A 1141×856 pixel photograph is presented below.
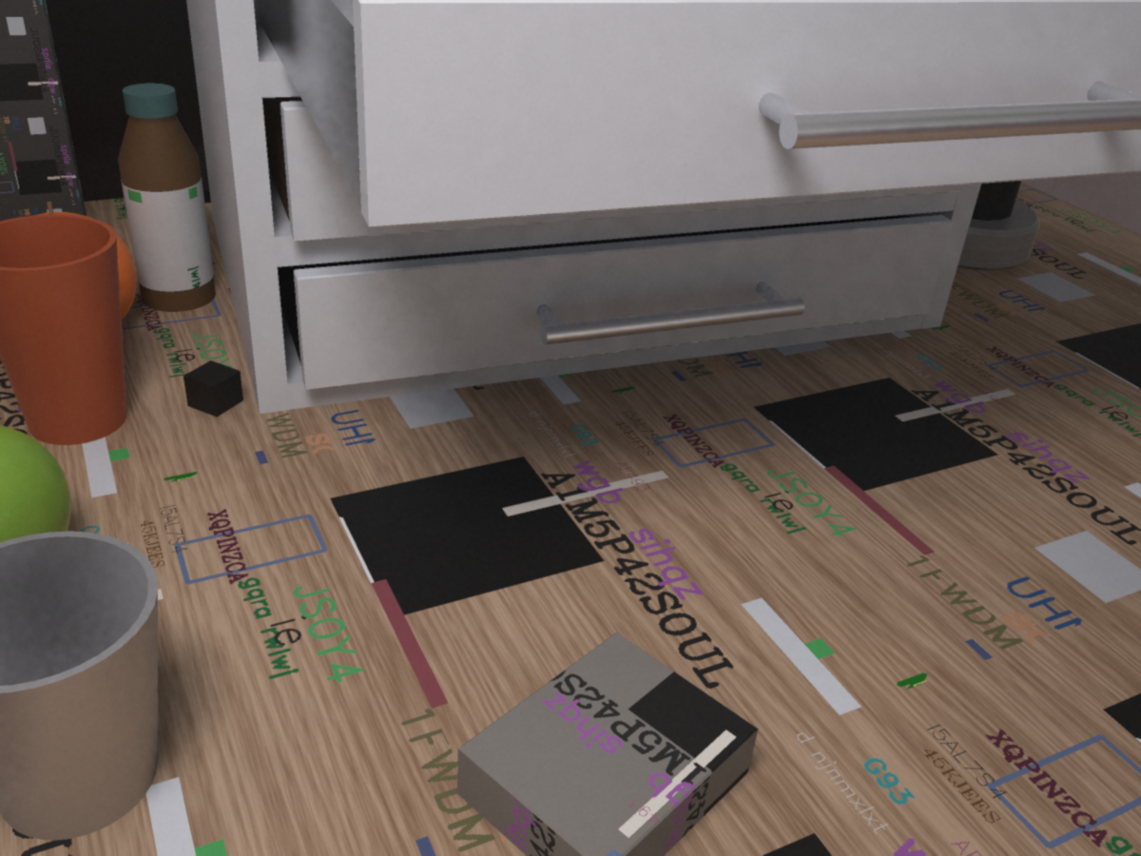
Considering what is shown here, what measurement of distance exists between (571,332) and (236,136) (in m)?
0.202

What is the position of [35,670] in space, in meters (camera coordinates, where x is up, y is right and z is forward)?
(-0.089, -0.196, 0.384)

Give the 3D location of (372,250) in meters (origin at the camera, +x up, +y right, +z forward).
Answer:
(0.097, -0.108, 0.571)

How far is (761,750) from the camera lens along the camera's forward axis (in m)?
0.416

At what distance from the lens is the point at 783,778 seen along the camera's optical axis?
0.405m

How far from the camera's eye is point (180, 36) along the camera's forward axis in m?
0.975

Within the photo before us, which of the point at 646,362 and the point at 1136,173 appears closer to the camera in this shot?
the point at 646,362

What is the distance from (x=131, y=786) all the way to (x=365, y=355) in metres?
0.280

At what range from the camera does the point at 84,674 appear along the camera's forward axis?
1.044 ft

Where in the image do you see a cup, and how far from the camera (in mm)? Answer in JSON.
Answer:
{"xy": [63, 326], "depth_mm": 518}

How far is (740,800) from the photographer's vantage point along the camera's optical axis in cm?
39.5

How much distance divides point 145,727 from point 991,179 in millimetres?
377

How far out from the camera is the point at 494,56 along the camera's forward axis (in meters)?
0.319

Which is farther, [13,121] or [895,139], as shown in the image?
[13,121]

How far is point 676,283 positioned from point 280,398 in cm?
24.5

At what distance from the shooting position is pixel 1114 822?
399mm

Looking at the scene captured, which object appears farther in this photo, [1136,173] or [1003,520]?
[1136,173]

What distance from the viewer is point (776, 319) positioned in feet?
2.240
